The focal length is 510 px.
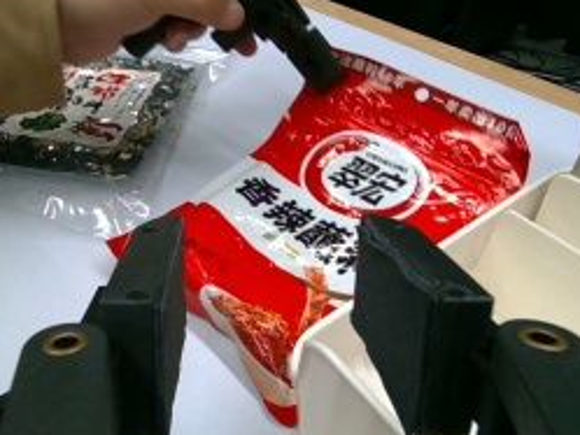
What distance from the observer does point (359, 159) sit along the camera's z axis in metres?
0.35

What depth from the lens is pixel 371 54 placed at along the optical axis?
0.52 m

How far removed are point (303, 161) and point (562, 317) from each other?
0.18m

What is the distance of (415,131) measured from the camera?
0.35 meters

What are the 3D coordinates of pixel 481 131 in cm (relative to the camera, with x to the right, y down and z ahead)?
(11.8, -5.4, 33.3)

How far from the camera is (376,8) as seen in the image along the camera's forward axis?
1.74 metres

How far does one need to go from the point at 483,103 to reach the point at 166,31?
287 millimetres

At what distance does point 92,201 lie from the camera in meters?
0.33

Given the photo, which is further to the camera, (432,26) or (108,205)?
(432,26)

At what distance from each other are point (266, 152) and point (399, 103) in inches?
3.80

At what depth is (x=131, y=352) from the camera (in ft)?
0.23

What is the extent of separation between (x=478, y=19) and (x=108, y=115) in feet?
5.61

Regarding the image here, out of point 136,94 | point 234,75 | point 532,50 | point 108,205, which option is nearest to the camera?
point 108,205

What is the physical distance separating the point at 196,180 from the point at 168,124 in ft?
0.22

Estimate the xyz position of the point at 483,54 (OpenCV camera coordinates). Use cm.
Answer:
(71.5, -61.2, 199.7)

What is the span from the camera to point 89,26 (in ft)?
0.91

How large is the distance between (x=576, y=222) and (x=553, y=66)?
77.90 inches

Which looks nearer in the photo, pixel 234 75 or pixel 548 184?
pixel 548 184

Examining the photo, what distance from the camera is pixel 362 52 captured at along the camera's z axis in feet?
1.73

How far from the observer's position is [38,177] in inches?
13.45

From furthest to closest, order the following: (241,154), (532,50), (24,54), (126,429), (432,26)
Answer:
(532,50) > (432,26) > (241,154) > (24,54) > (126,429)

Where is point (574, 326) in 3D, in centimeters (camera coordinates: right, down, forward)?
(13.1, 5.1, 25.2)
